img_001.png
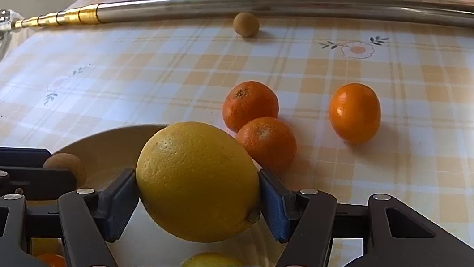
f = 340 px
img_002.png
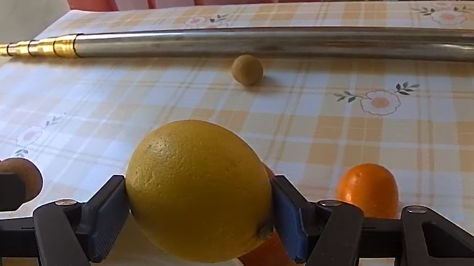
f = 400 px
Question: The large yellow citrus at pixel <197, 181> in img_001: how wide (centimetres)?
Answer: 4.9 cm.

